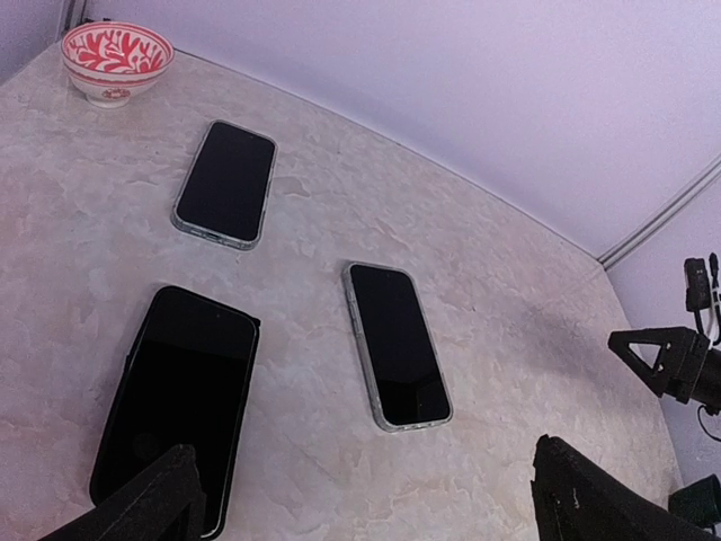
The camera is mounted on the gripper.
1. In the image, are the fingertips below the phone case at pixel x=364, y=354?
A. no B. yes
B
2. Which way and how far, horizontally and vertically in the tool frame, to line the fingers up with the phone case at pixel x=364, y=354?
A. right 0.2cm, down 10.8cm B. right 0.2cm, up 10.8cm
A
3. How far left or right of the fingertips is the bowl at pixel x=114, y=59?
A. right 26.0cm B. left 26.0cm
B
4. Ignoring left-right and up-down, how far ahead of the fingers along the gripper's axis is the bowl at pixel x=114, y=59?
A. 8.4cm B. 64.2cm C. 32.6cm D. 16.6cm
C
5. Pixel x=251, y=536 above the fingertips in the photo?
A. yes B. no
B
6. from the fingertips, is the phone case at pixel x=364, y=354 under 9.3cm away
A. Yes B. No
B
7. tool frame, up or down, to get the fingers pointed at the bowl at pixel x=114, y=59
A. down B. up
B
